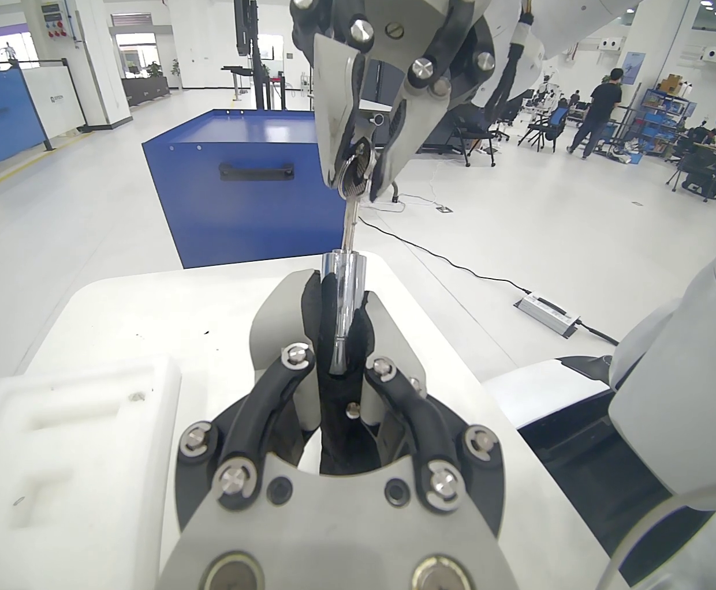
1. Is the lock at 344,311 in excess of 20 centimetres from the lens?
No
2. What depth would a depth sensor at the camera report for the counter at 161,311? Report lengths in cm.
Looking through the camera, the counter at 161,311 is about 43.0 centimetres away.
3. Is the key at 351,220 less than 5.8 centimetres away from where the picture was taken?
No
4. What is the depth value of the surface at 477,201? Report lengths in cm.
From the viewpoint of this photo, the surface at 477,201 is 285.6 centimetres away.
